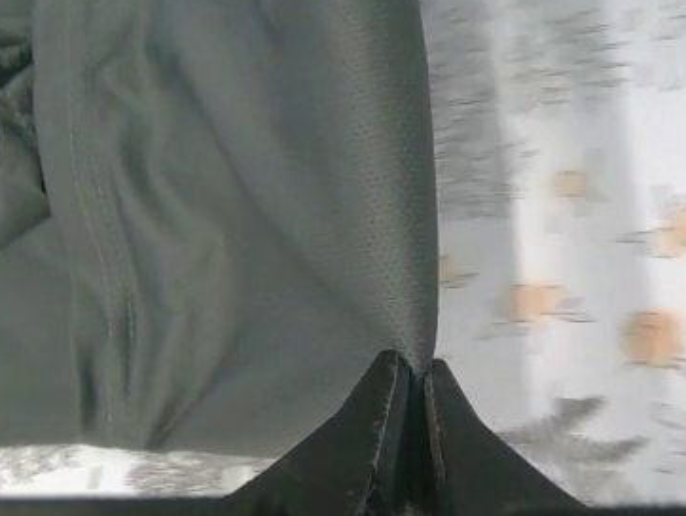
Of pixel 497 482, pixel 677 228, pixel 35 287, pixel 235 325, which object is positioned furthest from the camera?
pixel 35 287

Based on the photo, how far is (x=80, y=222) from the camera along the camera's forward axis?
285mm

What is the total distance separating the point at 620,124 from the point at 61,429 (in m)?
0.224

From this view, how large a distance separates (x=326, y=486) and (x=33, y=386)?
9.06 inches

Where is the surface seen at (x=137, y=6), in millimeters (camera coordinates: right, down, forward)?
(-71, -87, 269)

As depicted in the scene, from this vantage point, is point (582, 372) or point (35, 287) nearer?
point (582, 372)

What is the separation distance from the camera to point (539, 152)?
0.802 ft

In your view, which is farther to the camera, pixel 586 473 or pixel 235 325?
pixel 235 325

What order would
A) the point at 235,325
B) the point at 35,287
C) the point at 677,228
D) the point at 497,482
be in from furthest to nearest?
the point at 35,287 → the point at 235,325 → the point at 677,228 → the point at 497,482

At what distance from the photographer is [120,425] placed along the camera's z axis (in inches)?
10.67

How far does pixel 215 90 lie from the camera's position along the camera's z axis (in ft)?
0.839

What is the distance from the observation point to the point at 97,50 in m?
0.282

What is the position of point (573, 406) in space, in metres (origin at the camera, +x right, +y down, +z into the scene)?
(0.077, 0.049, 0.239)

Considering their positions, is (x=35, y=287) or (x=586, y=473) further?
(x=35, y=287)

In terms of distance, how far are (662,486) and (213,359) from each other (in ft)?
0.518

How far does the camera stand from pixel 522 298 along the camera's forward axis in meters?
0.244

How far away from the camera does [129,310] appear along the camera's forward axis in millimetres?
276

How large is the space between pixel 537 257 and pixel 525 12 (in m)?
0.082

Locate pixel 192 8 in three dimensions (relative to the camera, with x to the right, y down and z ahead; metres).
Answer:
(-0.051, -0.085, 0.261)

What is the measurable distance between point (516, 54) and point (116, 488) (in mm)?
209

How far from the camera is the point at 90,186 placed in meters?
0.285

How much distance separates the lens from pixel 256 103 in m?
0.244

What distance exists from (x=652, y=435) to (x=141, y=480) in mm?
180
